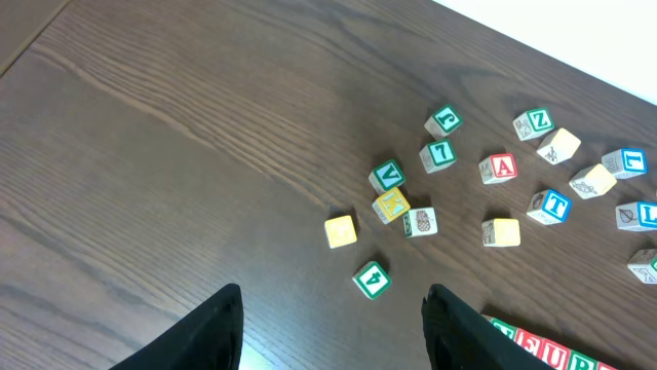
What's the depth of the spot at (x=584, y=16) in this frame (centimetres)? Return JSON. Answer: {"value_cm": 41.3}
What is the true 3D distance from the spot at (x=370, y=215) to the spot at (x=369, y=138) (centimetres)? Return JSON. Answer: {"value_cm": 10.1}
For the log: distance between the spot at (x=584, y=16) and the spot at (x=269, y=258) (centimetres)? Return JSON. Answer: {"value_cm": 49.0}
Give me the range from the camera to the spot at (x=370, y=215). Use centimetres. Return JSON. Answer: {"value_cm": 40.9}
